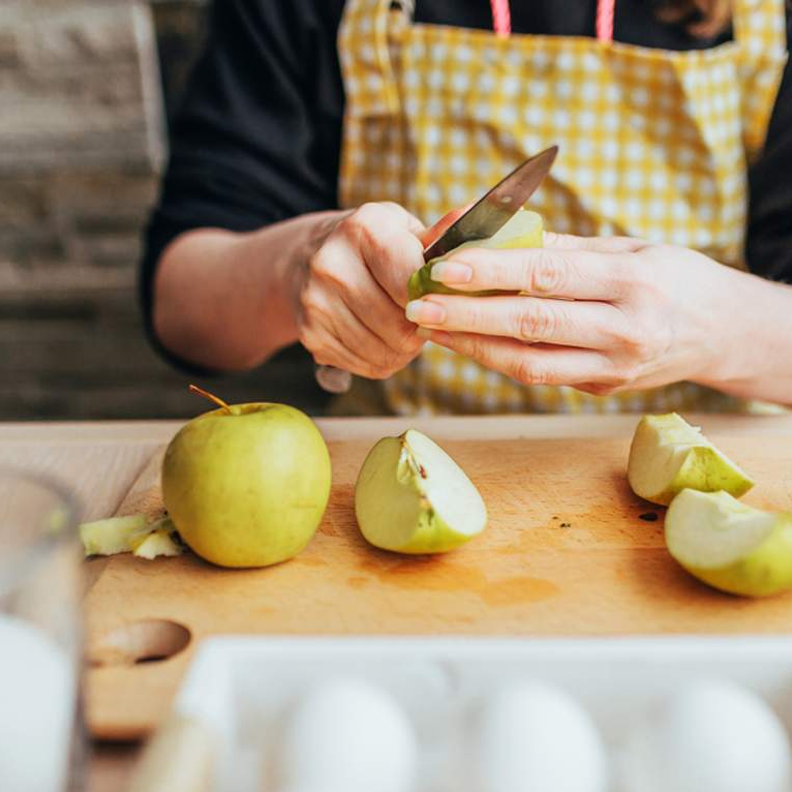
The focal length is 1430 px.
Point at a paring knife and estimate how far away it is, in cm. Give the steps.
Location: (468, 231)
Edge pixels: (320, 385), (553, 147)
Apparent size = sqrt((553 - 320)^2 + (385 - 147)^2) = 333 px
True size: about 15.6 cm
Distance = focal length * true size / apparent size = 1430 * 15.6 / 333 = 67.0 cm
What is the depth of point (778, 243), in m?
0.92
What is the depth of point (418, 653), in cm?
49.4
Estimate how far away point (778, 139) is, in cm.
92.2
